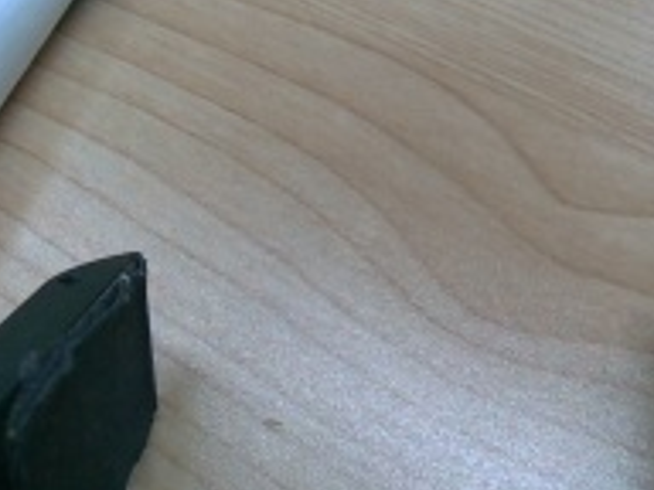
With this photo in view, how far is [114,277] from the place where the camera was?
8.4 cm

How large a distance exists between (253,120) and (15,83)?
4.2 cm

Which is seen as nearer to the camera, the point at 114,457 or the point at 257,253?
the point at 114,457

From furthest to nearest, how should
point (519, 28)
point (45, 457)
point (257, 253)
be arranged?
point (519, 28), point (257, 253), point (45, 457)

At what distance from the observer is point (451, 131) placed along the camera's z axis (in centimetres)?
12.6

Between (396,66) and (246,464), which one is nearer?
(246,464)

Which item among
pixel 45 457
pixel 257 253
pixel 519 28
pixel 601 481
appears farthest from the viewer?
pixel 519 28

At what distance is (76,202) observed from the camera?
0.123m

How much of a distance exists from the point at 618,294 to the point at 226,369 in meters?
0.059

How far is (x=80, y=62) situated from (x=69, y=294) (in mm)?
72

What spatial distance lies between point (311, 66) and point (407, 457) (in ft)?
0.236

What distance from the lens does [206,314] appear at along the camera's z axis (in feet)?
0.367

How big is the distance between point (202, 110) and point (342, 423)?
2.40 inches

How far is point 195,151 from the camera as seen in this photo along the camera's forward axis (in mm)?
127

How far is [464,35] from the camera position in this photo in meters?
0.137

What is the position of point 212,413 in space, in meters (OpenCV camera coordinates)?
(-0.016, 0.024, 0.104)

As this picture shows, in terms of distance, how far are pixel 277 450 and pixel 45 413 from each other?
0.137ft

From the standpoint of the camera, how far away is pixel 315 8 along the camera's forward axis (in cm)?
14.2

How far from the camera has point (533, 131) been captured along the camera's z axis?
0.411 ft

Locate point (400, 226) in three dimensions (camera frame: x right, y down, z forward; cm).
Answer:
(1.2, -0.3, 11.7)

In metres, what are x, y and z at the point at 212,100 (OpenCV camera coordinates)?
(-0.020, -0.025, 0.132)

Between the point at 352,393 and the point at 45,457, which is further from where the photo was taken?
the point at 352,393

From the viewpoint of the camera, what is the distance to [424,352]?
0.351 ft
